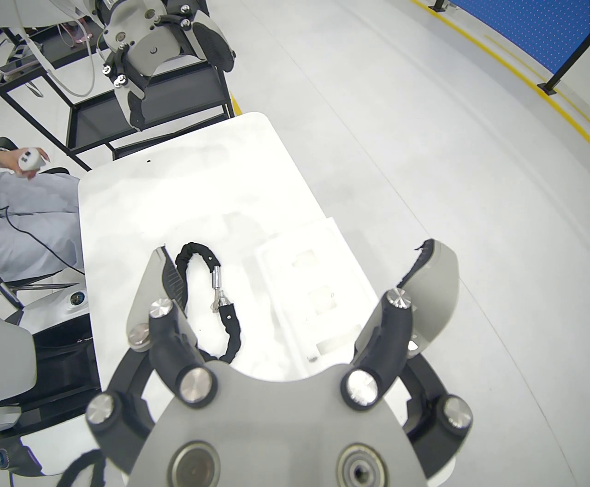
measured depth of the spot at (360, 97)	156.3 centimeters
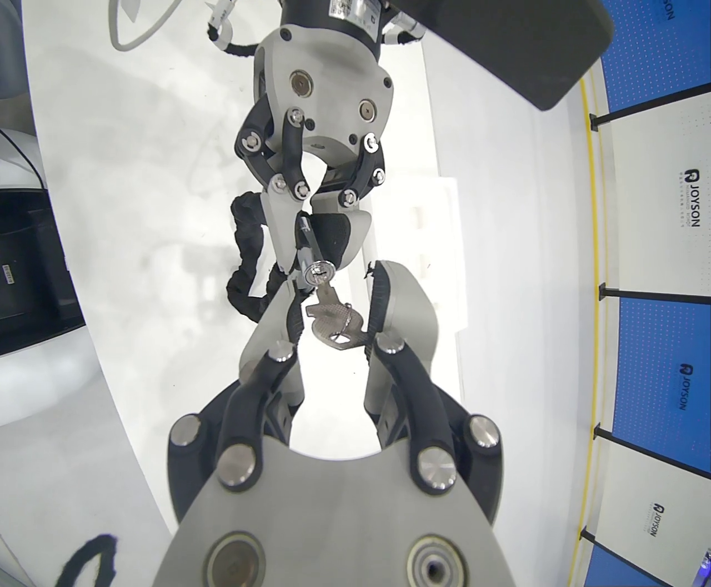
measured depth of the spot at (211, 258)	36.3 centimeters
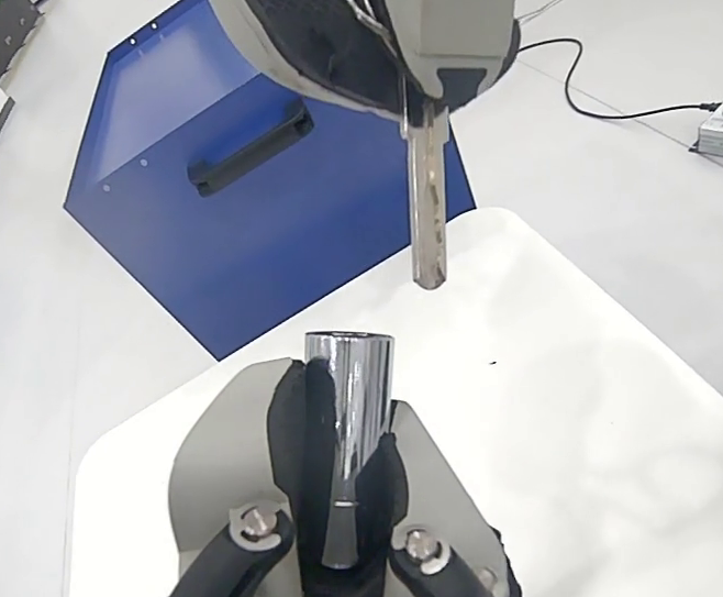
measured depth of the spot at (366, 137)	61.8 centimeters
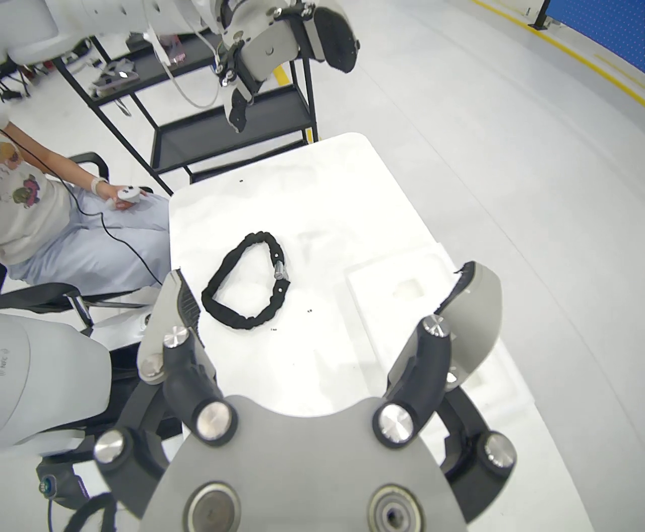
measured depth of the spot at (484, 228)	116.2 centimeters
